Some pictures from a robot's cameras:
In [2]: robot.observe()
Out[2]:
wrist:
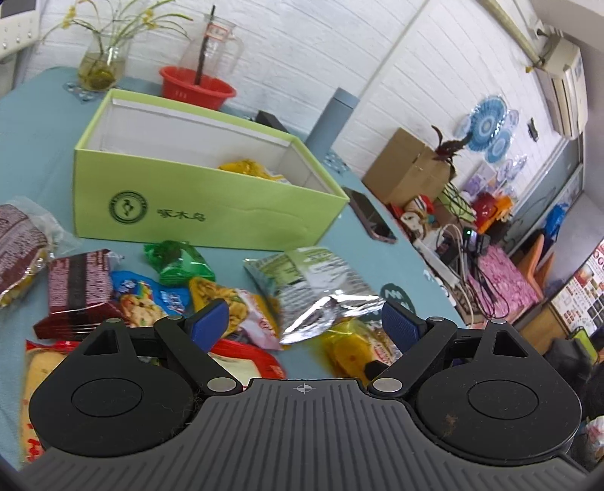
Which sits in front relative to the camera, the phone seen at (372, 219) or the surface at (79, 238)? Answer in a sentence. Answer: The closer one is the surface at (79, 238).
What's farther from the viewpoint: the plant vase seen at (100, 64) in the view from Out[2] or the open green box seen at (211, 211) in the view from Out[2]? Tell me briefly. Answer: The plant vase, I'd say.
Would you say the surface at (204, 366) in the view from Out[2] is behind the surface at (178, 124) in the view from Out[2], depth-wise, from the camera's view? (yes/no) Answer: No
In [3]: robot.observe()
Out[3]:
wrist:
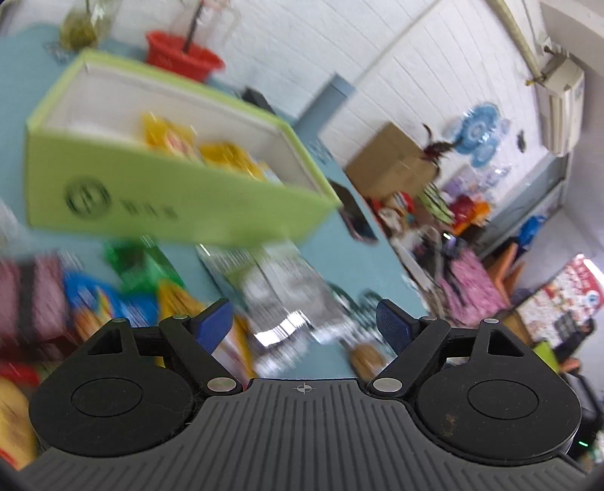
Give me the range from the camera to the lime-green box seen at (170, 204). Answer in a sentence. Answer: The depth is 19.4 centimeters.
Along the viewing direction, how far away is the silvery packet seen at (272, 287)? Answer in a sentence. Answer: Its depth is about 21.5 centimeters.
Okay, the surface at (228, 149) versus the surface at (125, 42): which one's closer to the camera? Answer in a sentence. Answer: I'd say the surface at (228, 149).
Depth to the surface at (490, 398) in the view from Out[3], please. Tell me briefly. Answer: Maybe 4.8 centimeters.
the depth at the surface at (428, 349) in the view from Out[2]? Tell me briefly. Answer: Roughly 7.5 centimeters.
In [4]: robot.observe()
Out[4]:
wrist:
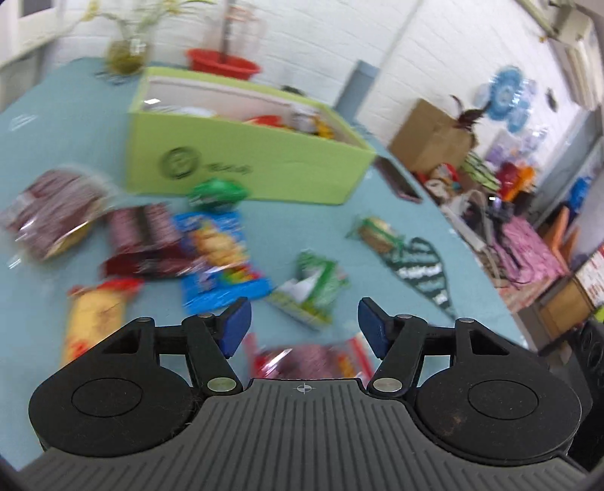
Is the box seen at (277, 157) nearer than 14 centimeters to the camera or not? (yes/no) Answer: No
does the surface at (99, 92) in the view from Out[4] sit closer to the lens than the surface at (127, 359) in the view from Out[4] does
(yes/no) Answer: No
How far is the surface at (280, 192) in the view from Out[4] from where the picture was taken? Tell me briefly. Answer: 32.7 centimeters from the camera.
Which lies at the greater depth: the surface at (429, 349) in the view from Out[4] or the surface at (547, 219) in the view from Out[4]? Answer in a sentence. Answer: The surface at (547, 219) in the view from Out[4] sits farther back.
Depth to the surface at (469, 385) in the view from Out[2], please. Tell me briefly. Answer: Looks like 5.4 centimeters.
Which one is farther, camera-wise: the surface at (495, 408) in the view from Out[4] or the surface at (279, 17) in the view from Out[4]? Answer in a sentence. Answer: The farther one is the surface at (279, 17) in the view from Out[4].
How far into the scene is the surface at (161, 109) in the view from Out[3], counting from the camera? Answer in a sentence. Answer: I'd say 26.7 centimeters.
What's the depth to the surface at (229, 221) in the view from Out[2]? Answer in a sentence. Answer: I'd say 26.8 centimeters.
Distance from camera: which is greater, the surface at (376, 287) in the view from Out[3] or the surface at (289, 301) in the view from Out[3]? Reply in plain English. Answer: The surface at (376, 287) in the view from Out[3], by depth.
